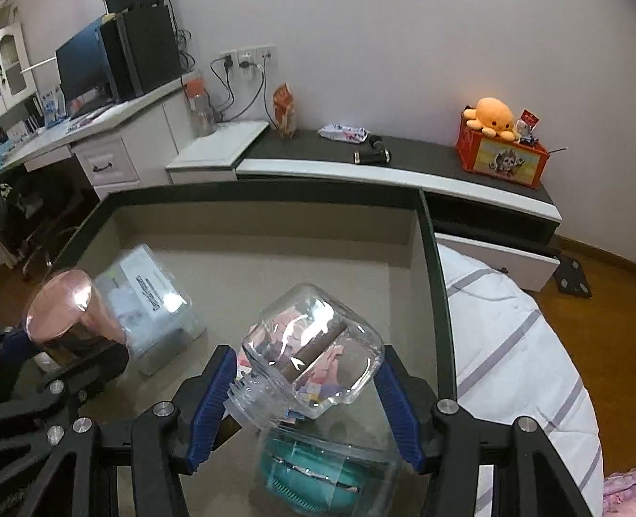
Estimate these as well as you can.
(1) Say how much deeper pixel (152, 213) sits than the pink cup at pixel (67, 310). (in mm) A rough figure will do. Tell me briefly.
Solution: Around 141mm deeper.
(2) quick q: pixel (247, 149) farther from cam than pixel (477, 203)? Yes or no?
Solution: yes
(3) Which is nearer to the camera, would you say: pixel (149, 468) or pixel (397, 227)? Tell me briefly.
Solution: Closer: pixel (149, 468)
(4) Is pixel (439, 126) nearer the camera than pixel (351, 224) is? Yes or no?
Solution: no
(5) Give an estimate of the distance between the pink cup at pixel (67, 310) and pixel (351, 224). (in mm) A rough figure will do. Tell me briefly.
Solution: Roughly 193mm in a straight line.
(6) I need the actual distance from pixel (477, 203) to pixel (397, 227), not the on-screen one. (in mm) A rough figure will do. Tell me briefly.
Solution: I'd say 785mm.
(7) What's the length of the vector from pixel (149, 468) to pixel (152, 213), in mm? A rough figure will do. Tell me briefly.
Solution: That's roughly 239mm.
